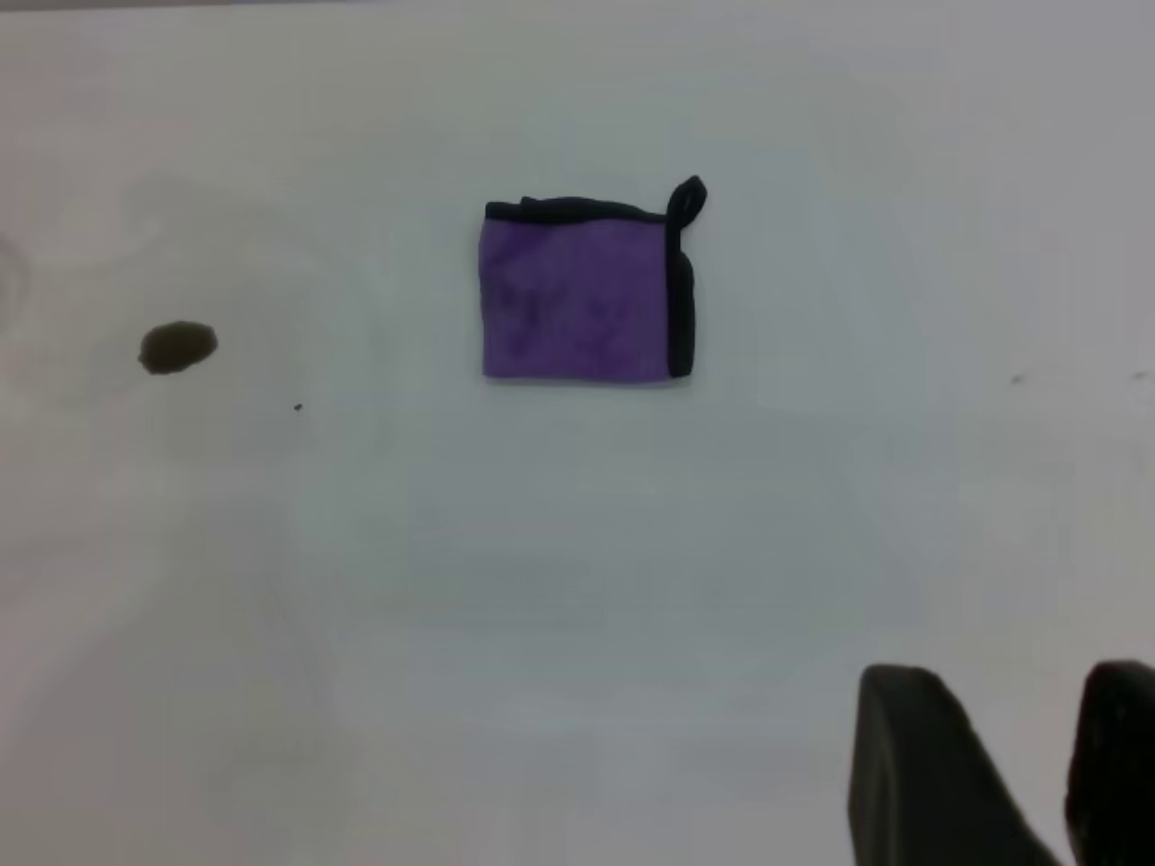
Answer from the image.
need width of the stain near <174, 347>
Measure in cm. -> 4.2
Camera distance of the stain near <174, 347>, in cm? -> 60.5
